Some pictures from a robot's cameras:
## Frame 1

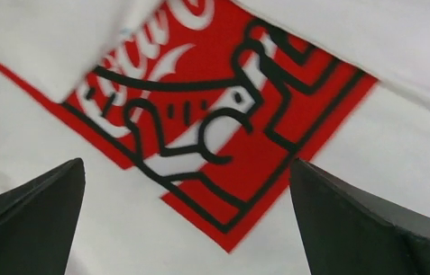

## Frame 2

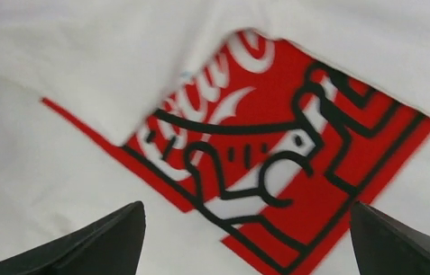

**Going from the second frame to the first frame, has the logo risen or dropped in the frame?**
Risen

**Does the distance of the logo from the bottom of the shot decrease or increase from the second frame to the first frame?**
Increase

